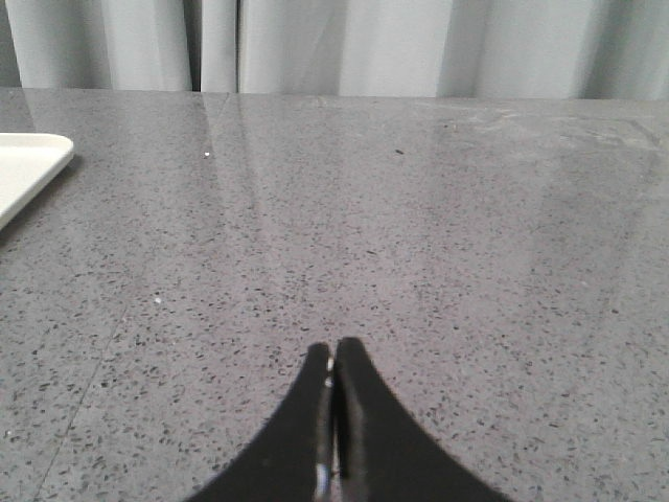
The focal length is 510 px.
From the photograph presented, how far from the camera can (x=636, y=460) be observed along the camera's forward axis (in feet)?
0.597

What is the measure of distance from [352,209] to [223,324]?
140 millimetres

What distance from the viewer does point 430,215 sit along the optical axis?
0.343 m

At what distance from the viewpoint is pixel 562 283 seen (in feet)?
0.909

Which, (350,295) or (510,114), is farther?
(510,114)

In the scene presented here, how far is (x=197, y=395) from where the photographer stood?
0.200 meters

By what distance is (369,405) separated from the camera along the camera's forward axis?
0.084 metres

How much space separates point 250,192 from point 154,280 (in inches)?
4.62

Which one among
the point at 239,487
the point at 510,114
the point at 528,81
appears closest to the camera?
the point at 239,487

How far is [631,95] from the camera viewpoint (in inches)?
25.89

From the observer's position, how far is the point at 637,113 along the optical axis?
0.579 metres

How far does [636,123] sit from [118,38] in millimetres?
568

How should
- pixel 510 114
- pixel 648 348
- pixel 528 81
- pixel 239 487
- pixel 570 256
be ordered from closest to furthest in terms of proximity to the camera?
pixel 239 487, pixel 648 348, pixel 570 256, pixel 510 114, pixel 528 81

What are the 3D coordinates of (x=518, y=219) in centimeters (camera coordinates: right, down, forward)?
(12.4, -1.3, 34.3)

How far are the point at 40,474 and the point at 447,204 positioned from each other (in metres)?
0.277

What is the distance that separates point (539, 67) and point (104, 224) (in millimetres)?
539

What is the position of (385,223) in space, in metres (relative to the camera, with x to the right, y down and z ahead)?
(0.035, -0.010, 0.331)

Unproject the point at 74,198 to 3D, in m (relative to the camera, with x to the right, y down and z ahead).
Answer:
(-0.170, -0.027, 0.344)

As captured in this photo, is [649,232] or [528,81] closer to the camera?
[649,232]

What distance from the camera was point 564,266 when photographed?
29.3cm

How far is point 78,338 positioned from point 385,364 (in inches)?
5.25

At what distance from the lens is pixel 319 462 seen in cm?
6.9

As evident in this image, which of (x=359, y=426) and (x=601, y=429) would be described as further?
(x=601, y=429)
